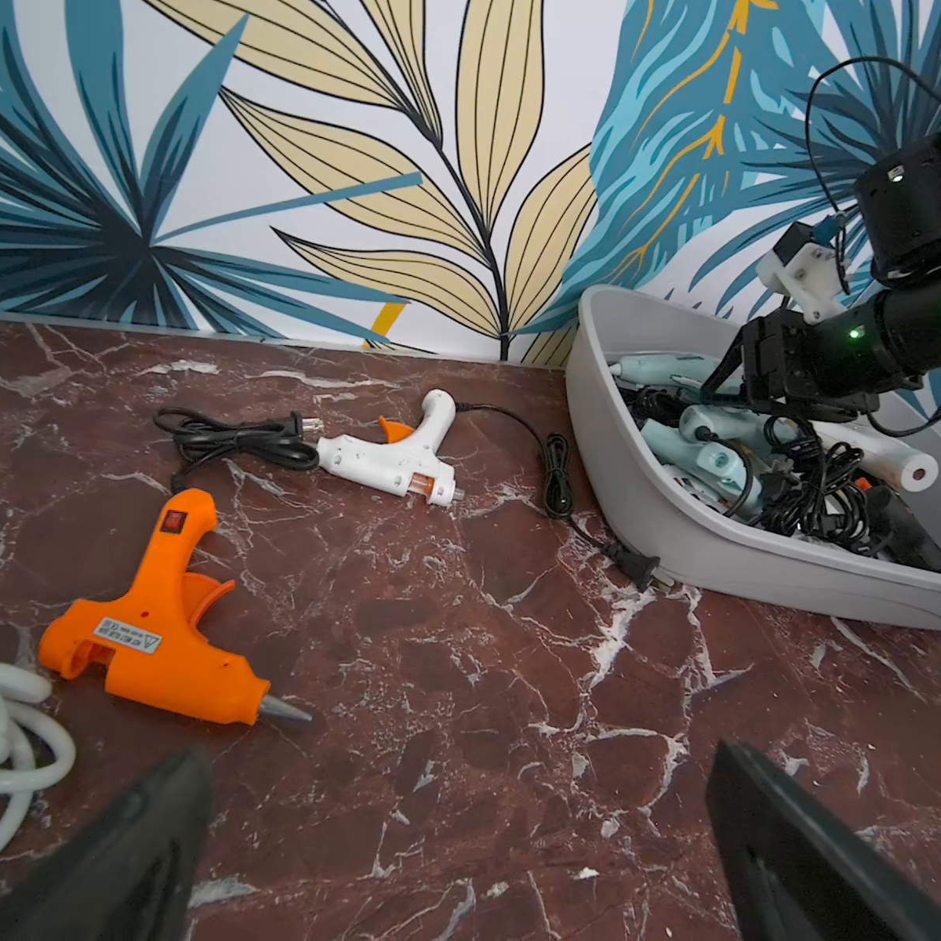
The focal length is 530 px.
Prompt: how far forward along the tool axis is the black plug located at 644,566 relative to the finger tips
[cm]
Response: 26.9

Prompt: Does the end effector need a leftward or rightward shift to align with the black plug located at 644,566?
Response: right

Prompt: Relative to the gripper, how far over to the left or right is the orange glue gun located at 165,634? [cm] Count left as positive.
Response: 14.4

Prompt: If we only count the gripper's forward direction, how far is the light grey storage box located at 767,561 from the fingertips? [cm]
Response: 25.0

Prompt: Is the light grey storage box located at 767,561 on the gripper's right or left side?
Response: right

